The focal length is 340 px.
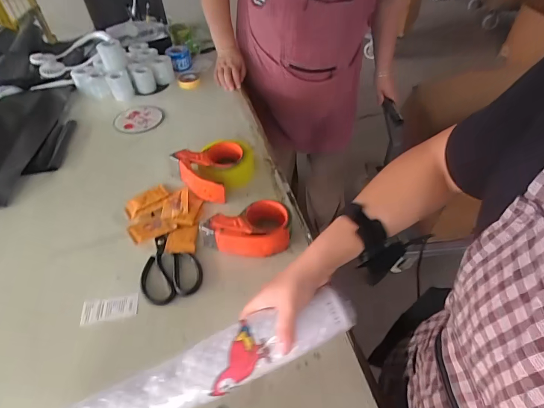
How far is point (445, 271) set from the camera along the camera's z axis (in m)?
0.645

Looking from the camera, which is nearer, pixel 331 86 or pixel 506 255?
pixel 506 255

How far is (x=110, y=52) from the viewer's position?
3.450 ft

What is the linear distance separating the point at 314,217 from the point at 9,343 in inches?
54.75

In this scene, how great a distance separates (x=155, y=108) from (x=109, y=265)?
1.836ft

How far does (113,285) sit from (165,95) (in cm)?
64.2

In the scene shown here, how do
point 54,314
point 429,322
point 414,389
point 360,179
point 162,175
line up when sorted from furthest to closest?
point 360,179
point 162,175
point 54,314
point 429,322
point 414,389

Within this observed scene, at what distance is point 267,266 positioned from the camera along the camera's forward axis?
63.2 cm

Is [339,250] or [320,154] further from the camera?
[320,154]

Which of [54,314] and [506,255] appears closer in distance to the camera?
[506,255]

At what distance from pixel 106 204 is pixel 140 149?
187 millimetres

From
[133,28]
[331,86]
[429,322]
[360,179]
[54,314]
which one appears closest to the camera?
[429,322]

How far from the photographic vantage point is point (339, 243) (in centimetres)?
43.3

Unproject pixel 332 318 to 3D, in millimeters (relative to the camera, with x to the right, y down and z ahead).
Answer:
(73, 140, 420)

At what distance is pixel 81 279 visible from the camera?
62.8 centimetres

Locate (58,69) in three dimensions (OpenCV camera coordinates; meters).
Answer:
(-0.712, -0.449, 1.147)

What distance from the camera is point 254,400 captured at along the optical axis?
18.45 inches

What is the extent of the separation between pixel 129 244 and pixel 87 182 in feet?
0.798

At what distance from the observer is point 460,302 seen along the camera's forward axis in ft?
1.009

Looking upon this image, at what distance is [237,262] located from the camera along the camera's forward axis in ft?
2.089

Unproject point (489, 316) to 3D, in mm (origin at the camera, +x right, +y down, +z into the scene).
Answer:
(163, 85, 258)

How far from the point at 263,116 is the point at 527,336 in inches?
43.82

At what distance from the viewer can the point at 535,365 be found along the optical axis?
216mm
